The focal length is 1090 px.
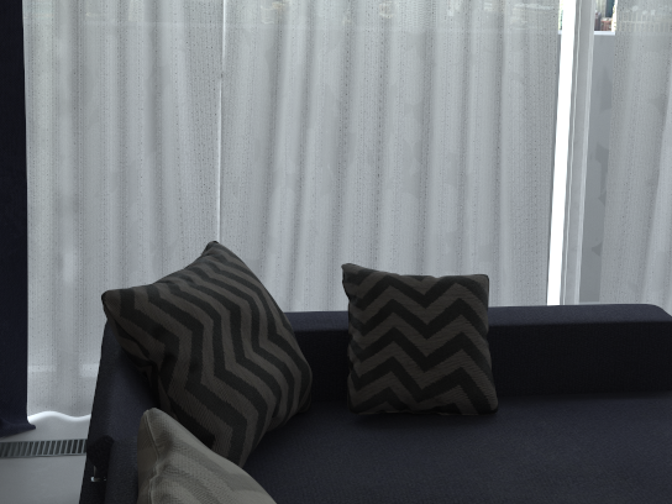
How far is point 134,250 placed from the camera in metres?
3.54

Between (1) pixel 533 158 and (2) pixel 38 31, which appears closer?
(2) pixel 38 31

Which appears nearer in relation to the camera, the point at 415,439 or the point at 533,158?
the point at 415,439

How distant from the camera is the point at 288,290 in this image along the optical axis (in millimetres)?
3630

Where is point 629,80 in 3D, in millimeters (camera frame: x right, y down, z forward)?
(983, -569, 3596)

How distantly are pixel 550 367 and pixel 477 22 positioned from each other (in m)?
1.15

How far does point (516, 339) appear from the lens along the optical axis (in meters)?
3.10

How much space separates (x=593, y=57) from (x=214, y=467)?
246 cm

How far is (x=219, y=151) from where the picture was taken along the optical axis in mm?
3483

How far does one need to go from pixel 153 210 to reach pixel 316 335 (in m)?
0.80

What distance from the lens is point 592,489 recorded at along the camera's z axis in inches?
99.9

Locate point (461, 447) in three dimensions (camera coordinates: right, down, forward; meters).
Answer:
(0.30, 0.46, 2.70)

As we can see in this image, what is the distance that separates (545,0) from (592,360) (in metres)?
1.19

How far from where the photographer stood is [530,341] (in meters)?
3.10

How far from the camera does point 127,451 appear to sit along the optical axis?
202cm

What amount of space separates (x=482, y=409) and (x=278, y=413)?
1.83ft

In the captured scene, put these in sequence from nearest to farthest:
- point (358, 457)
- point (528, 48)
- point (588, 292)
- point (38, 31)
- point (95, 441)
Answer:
point (95, 441), point (358, 457), point (38, 31), point (528, 48), point (588, 292)

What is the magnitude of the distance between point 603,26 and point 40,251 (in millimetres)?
2047

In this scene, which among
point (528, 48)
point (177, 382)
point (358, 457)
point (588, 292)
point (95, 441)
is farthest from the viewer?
point (588, 292)

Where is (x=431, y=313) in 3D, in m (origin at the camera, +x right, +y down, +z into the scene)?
(0.25, 0.16, 2.94)

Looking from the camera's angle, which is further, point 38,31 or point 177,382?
point 38,31

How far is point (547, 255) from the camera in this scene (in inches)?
152

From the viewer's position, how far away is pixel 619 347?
3153 mm
